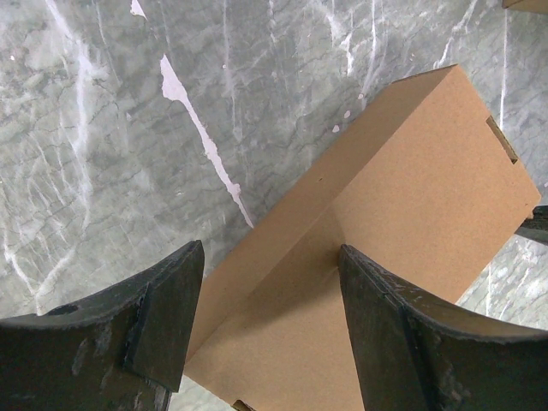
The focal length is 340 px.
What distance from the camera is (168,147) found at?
0.556ft

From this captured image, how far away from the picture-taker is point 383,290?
0.308ft

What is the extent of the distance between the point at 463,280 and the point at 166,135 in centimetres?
16.9

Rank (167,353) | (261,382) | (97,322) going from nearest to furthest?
1. (97,322)
2. (167,353)
3. (261,382)

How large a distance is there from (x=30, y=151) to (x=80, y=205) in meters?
0.03

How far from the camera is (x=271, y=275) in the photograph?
140 mm

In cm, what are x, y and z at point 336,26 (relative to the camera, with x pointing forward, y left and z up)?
(18.3, -3.5, 9.9)

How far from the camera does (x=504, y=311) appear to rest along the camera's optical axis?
25.9 centimetres

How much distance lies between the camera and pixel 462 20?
0.20 metres

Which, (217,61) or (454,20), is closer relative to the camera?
(217,61)

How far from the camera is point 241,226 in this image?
0.19 metres

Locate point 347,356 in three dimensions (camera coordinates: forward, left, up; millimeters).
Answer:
(156, -35, -70)

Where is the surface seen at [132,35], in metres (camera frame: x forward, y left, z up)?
(0.156, 0.066, 0.081)

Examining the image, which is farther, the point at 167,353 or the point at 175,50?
the point at 175,50

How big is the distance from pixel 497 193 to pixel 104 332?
0.18 metres

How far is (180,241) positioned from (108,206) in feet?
0.13

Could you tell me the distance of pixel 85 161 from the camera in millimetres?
160

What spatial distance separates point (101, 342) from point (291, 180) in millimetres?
139

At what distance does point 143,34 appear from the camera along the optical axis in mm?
157

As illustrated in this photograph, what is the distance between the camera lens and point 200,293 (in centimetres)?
16.9

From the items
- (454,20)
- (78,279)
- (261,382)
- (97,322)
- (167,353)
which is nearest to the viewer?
(97,322)

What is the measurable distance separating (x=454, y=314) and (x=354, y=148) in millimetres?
105
